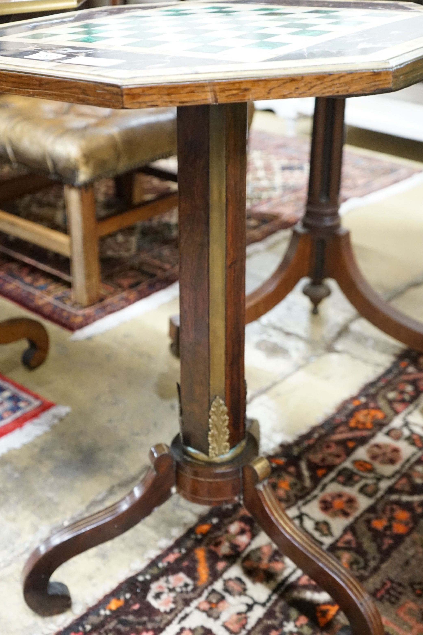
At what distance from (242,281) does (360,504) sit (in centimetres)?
57

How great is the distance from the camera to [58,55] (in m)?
0.76

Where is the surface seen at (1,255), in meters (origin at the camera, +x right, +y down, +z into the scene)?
(-0.67, -0.20, 2.36)

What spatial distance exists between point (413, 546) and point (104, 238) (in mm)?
1587

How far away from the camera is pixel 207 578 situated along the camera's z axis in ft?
3.92

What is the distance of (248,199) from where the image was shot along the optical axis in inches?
113

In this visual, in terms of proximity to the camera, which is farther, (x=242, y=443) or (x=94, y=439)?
(x=94, y=439)

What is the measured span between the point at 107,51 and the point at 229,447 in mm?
599

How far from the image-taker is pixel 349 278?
1822 mm

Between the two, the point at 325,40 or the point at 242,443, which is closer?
the point at 325,40

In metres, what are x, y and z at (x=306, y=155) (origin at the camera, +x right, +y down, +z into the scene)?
(0.42, -0.72, 3.35)

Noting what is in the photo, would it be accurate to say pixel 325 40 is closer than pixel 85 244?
Yes

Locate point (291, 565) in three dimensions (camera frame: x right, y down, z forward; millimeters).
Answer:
(134, 415, 1228)

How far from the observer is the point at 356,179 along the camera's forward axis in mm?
3065

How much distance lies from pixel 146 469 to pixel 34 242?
3.49ft

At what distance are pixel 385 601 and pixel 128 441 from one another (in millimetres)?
609

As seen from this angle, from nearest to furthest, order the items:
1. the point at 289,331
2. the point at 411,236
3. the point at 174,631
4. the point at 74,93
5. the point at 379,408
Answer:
the point at 74,93, the point at 174,631, the point at 379,408, the point at 289,331, the point at 411,236

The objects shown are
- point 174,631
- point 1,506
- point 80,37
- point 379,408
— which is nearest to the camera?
point 80,37

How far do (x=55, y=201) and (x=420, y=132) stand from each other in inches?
61.9

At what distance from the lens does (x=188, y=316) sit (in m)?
1.02

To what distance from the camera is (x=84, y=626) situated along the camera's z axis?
3.63ft

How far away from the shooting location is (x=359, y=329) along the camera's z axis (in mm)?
1981

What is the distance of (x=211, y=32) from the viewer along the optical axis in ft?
2.85
